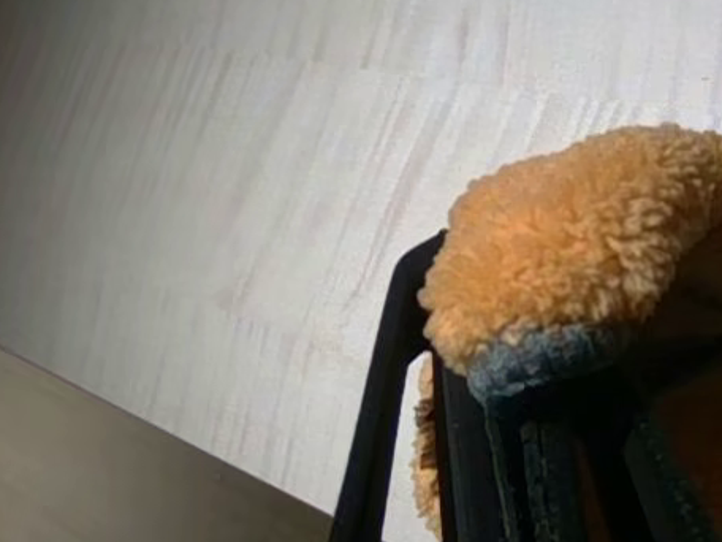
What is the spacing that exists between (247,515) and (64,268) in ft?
4.136

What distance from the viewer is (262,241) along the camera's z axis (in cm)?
51.2

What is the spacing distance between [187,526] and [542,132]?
1615mm

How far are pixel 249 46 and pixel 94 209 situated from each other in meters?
0.139

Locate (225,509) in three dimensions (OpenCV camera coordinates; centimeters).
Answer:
(-24.4, 43.0, 183.3)

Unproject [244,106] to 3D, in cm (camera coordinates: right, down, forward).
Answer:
(-6.1, -8.5, 54.1)

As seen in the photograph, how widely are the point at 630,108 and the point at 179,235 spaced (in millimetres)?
258

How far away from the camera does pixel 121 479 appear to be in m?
2.034

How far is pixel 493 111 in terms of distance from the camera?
44.1cm

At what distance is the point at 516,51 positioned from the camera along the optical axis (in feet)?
1.444

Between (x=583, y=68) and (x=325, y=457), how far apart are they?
200mm

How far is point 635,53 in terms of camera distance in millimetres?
404

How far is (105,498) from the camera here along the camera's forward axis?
6.745ft

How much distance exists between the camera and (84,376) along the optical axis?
22.84 inches

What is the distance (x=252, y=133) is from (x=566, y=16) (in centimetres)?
17.9

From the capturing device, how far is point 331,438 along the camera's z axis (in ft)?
1.494

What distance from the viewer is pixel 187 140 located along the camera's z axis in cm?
56.5

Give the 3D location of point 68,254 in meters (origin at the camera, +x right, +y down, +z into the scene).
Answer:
(-0.172, -0.009, 0.612)
